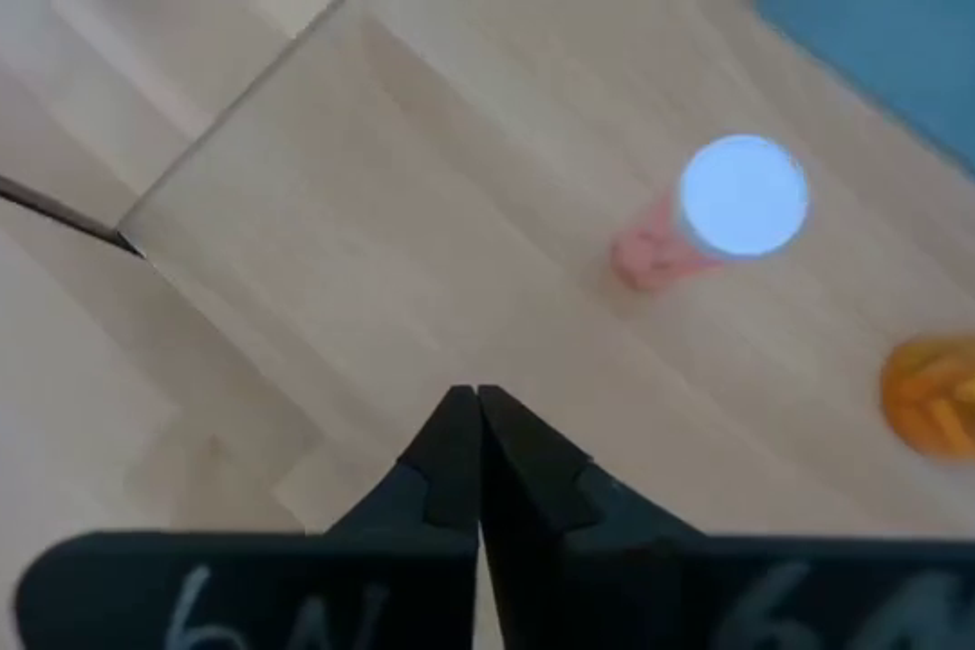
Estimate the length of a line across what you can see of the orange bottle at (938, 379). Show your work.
Physical span ≈ 3.6 cm
Opposite edges: (938, 334), (938, 457)
Apparent span = 457 − 334 = 123 px
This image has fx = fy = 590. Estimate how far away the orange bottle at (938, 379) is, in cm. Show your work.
Distance = focal length × physical span ÷ apparent span = 590 × 3.6 ÷ 123 = 17.3 cm
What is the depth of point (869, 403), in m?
0.17
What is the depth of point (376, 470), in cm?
17.9
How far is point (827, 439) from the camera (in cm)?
17.3
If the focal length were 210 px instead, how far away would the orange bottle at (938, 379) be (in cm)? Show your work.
Distance = focal length × physical span ÷ apparent span = 210 × 3.6 ÷ 123 = 6.1 cm
